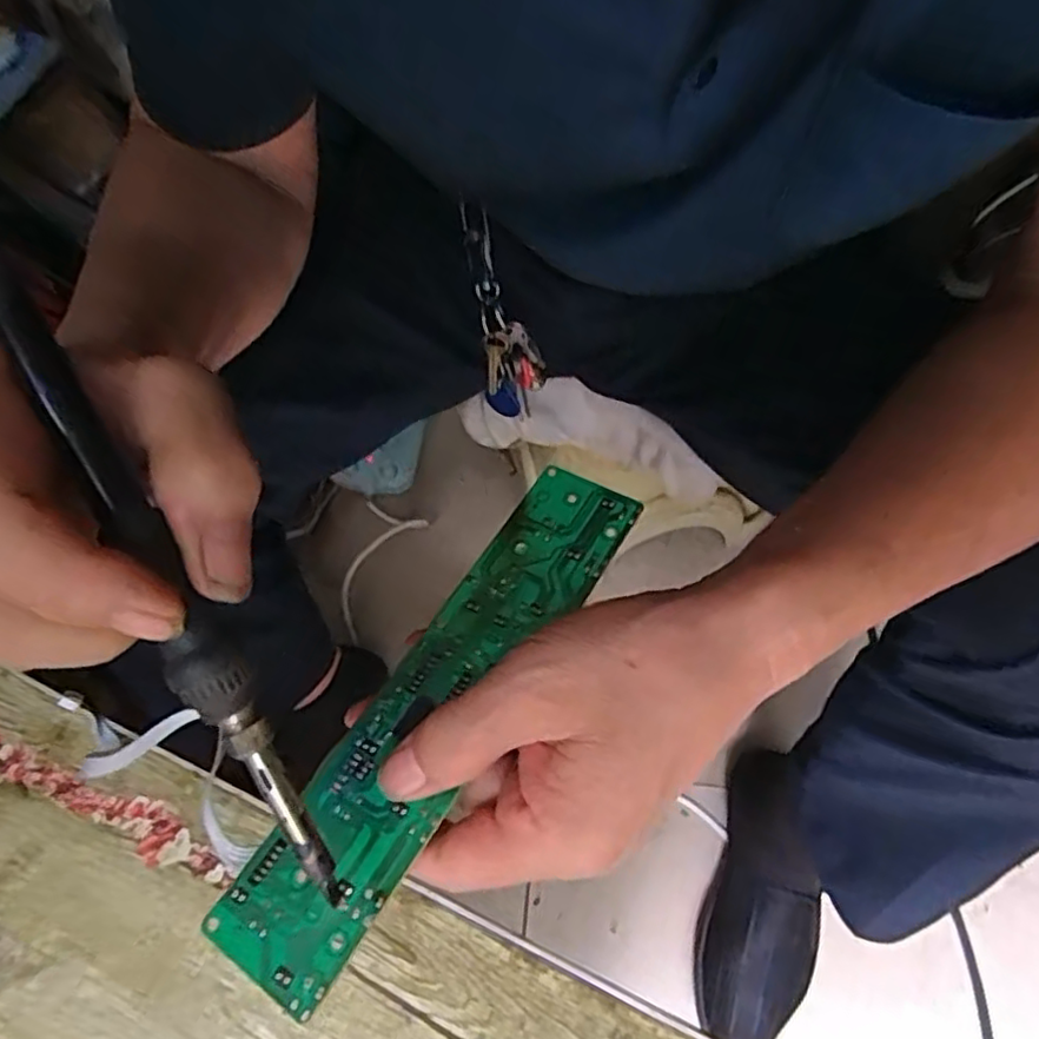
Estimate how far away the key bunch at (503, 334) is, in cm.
52.6
